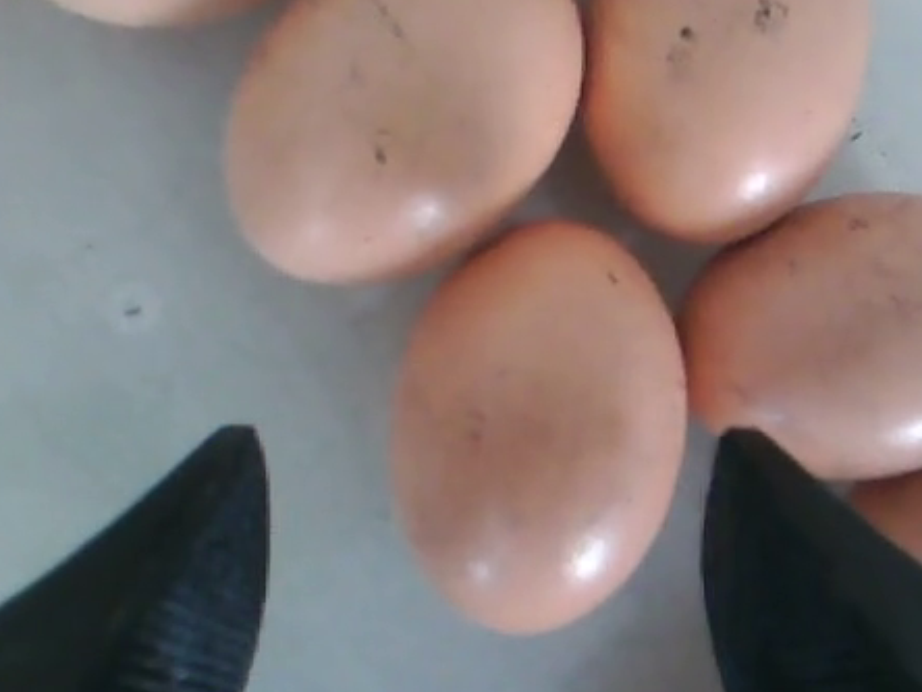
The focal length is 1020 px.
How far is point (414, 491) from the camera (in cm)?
13.3
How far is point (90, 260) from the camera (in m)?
0.165
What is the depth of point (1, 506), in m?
0.164
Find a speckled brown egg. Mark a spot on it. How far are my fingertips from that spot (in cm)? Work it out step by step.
Where the fingertips would meet: pixel (493, 497), depth ≈ 12.0 cm
Speckled brown egg: pixel (879, 331), depth ≈ 13.6 cm
Forward = object depth − fingertip depth = 13.6 − 12.0 = 1.6 cm
Right of the fingertips ≈ 5.1 cm
Down from the fingertips ≈ -1.8 cm
Straight-line distance = √(forward² + right² + down²) = √(1.6² + 5.1² + (-1.8)²) = 5.6 cm
